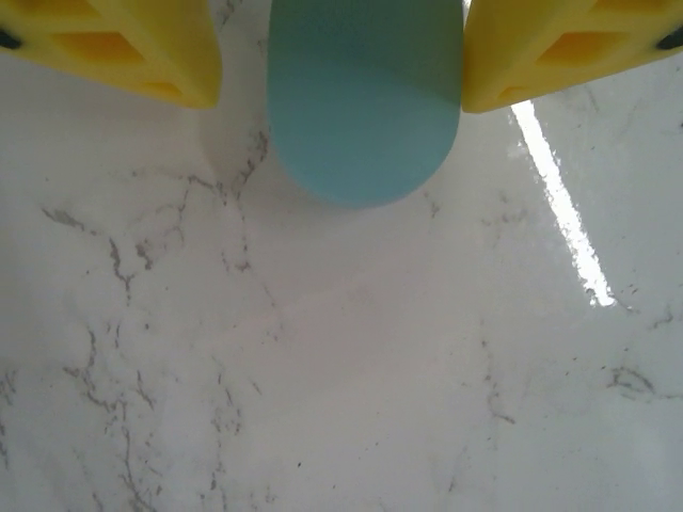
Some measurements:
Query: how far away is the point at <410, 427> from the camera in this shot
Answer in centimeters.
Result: I'd estimate 11.0 cm.
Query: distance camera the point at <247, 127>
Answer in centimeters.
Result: 10.7 cm or so.
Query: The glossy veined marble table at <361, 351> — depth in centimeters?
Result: Maybe 10.9 cm.
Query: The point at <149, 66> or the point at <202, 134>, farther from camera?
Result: I think the point at <202, 134>.
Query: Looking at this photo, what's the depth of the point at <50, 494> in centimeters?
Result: Its depth is about 10.4 cm.
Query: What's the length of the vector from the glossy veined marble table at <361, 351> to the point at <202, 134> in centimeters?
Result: 6.8 cm or so.
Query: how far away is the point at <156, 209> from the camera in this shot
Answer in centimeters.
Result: Roughly 10.5 cm.
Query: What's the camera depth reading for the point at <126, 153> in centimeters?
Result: It's about 10.5 cm away.
